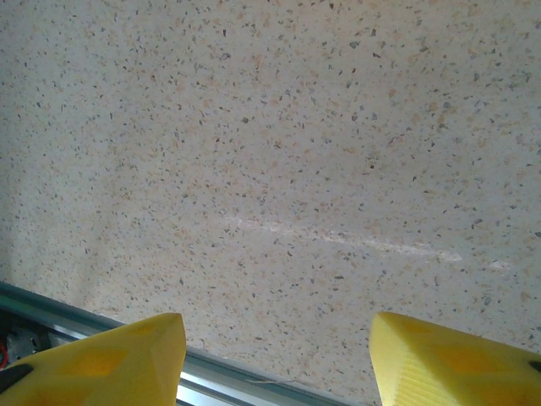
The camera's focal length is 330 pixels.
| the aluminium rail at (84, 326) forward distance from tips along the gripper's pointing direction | 0.176 metres |
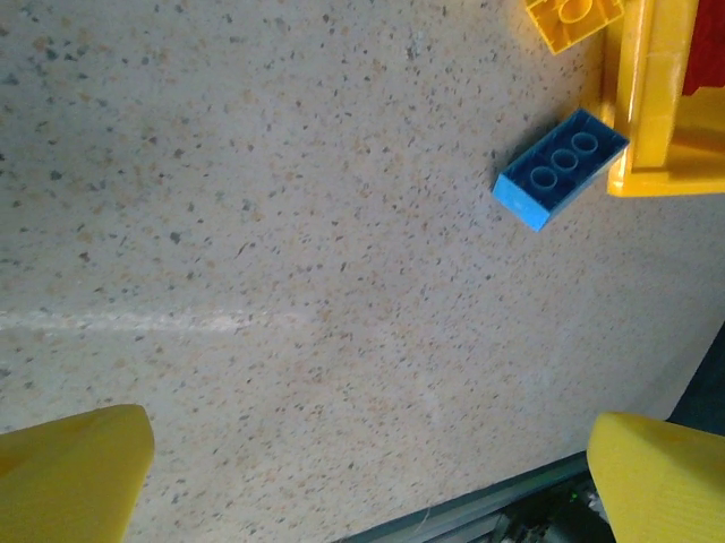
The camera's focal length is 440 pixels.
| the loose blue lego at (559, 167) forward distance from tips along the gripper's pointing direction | 0.151 metres |
